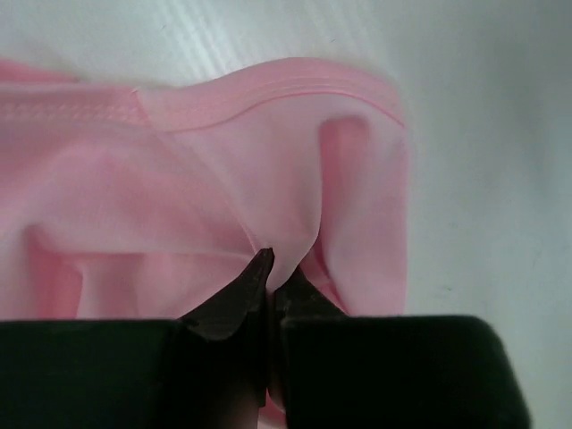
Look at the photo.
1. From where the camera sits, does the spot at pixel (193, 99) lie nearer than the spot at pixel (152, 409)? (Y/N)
N
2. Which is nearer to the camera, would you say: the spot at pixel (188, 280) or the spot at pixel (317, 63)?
spot at pixel (317, 63)
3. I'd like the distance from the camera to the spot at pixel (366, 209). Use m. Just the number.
0.138
